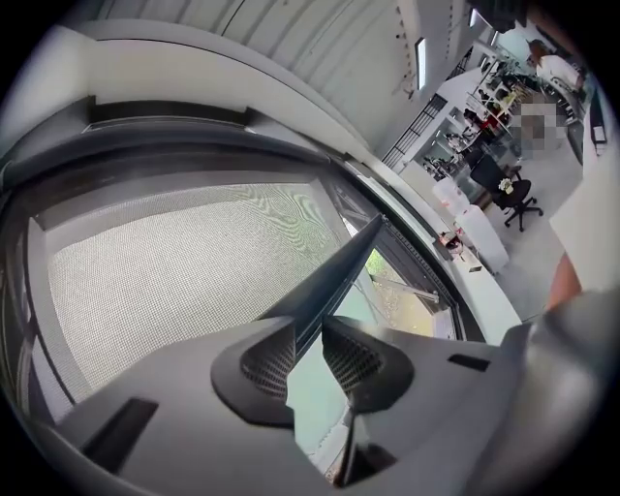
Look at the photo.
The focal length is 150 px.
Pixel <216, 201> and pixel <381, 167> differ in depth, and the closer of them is pixel <216, 201>.
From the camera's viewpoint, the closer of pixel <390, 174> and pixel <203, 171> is pixel <203, 171>.
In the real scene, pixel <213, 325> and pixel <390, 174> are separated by 3321 mm, point to point.
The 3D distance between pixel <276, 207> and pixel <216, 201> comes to 167 mm.
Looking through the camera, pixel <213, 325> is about 211 mm away.
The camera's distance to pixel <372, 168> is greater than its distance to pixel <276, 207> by 2268 mm.
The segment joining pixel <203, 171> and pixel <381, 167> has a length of 3247 mm.
